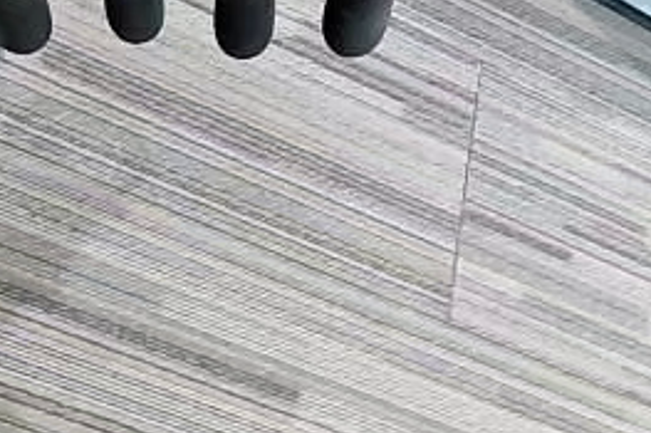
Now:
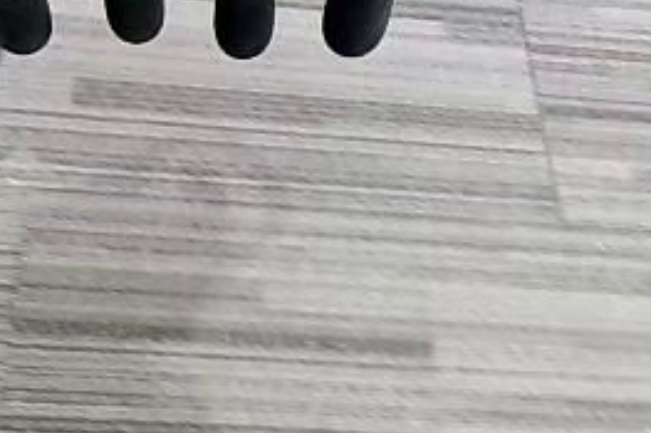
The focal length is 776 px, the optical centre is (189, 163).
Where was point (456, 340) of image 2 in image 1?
[321, 395]
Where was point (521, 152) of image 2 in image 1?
[433, 244]
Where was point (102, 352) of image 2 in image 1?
out of view
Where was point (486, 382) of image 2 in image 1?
out of view
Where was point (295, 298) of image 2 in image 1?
[190, 312]
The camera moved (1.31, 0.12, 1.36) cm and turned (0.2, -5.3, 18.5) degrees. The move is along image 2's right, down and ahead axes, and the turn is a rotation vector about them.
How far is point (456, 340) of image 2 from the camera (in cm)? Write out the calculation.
Match in image 1: (321, 395)
Lens distortion: small
With the camera's turn undone = (321, 395) rotated by (-0.2, 5.3, -18.5) degrees = (465, 337)
Disparity in x = 465 - 456 = 9 px, too small to triangulate
Estimated depth: about 60.5 cm
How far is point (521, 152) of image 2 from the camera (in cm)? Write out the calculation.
Match in image 1: (433, 244)
Lens distortion: small
With the camera's turn undone = (433, 244) rotated by (-0.2, 5.3, -18.5) degrees = (528, 153)
Disparity in x = 528 - 521 = 7 px, too small to triangulate
Estimated depth: about 68.7 cm
